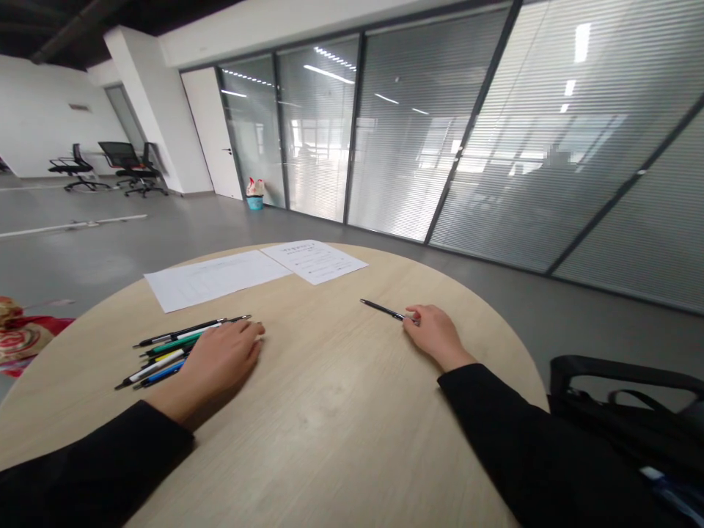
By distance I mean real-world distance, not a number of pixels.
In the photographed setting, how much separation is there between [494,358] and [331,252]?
0.544m

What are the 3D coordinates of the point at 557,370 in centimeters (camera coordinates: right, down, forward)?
(52.3, 36.2, 62.0)

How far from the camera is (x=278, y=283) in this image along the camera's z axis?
0.591m

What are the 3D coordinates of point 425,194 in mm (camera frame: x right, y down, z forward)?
(1430, -1834, 4704)

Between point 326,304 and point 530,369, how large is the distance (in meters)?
0.398

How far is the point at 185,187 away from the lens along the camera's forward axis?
15.710 ft

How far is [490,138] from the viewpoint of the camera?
7035 mm

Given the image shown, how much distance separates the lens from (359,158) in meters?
2.729

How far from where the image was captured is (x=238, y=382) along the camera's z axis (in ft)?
1.043

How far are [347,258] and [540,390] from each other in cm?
55.9

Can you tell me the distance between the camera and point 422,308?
1.501 ft

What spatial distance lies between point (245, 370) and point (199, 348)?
0.077m

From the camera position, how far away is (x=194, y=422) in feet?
0.886

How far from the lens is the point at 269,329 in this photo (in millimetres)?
448

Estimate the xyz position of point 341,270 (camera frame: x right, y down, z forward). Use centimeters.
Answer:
(-3.3, 2.5, 67.2)

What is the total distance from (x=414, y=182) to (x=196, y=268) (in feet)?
18.710

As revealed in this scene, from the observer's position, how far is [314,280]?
0.614 m
